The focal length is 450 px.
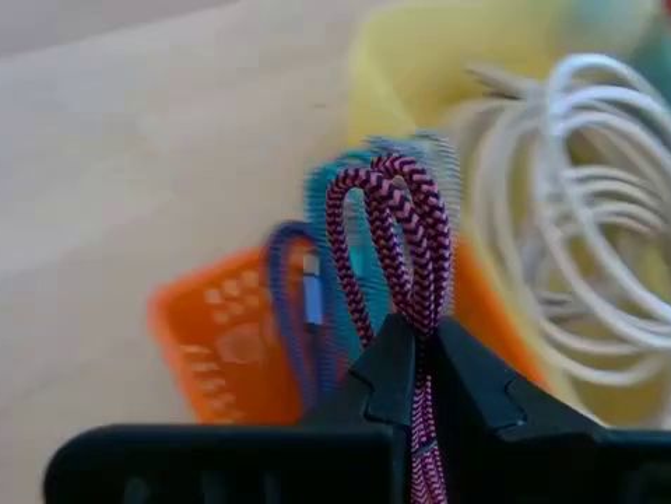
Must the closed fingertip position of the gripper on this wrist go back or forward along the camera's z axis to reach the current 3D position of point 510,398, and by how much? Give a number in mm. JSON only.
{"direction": "back", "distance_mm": 44}

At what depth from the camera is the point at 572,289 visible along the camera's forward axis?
7.17 inches

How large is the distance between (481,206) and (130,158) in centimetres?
16.1

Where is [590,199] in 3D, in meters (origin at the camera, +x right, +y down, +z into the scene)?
(0.133, -0.027, 0.224)

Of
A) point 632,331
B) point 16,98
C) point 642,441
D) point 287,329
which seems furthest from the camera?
point 16,98

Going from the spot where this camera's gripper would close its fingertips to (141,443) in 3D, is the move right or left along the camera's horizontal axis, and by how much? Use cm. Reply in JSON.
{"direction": "left", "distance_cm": 3.5}

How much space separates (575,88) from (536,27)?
0.08 m

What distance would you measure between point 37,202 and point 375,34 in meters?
0.16

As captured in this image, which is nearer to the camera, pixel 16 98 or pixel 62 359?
pixel 62 359

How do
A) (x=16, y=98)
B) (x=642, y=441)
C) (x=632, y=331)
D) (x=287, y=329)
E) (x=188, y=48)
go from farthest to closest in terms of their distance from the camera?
(x=188, y=48), (x=16, y=98), (x=632, y=331), (x=287, y=329), (x=642, y=441)

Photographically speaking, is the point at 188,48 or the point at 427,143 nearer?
the point at 427,143

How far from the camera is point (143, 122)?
0.22m

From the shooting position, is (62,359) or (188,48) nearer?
(62,359)

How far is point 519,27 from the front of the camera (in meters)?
0.26

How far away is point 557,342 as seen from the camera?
186 millimetres

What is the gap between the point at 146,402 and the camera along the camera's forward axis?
0.625ft

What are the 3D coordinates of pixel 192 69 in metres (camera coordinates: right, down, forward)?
(-0.072, -0.093, 0.237)

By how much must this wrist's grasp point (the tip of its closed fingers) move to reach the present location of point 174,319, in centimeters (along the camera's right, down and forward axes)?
(-7.2, 0.2, 4.4)

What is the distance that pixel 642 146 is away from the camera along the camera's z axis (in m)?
0.22

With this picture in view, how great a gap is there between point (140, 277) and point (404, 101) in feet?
0.52

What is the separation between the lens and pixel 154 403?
0.626ft

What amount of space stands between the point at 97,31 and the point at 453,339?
0.24m

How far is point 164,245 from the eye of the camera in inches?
8.27

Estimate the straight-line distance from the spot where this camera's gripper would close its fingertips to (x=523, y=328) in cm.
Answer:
8.4

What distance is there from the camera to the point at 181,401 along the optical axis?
0.19 meters

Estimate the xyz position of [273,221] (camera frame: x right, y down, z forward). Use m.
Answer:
(-0.030, -0.015, 0.224)
